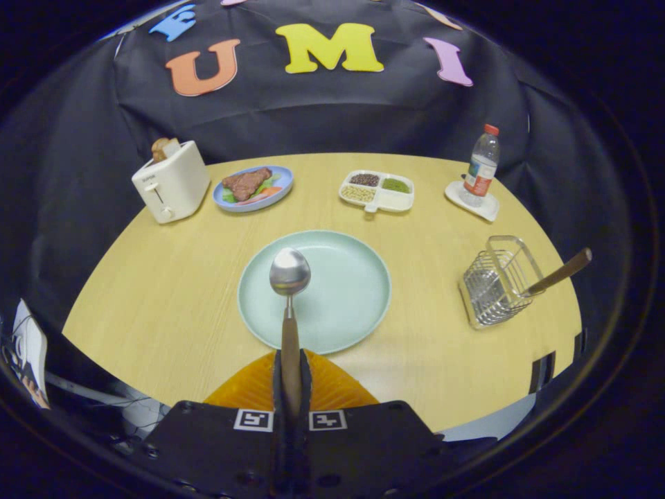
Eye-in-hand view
What's the camera depth reading for point (x=136, y=315)? No need to be exact. approximately 25 centimeters
From the camera's point of view, is point (x=325, y=189) or point (x=405, y=122) farther away? point (x=405, y=122)
Say which is nearer to the lens: point (x=181, y=162) or point (x=261, y=330). point (x=261, y=330)
Tell me how far into the scene point (x=263, y=182) sits, measured from the camera. No need to be exact. approximately 55 centimeters
How far does the camera sit from point (x=386, y=190)? No need to be exact. approximately 48 centimeters
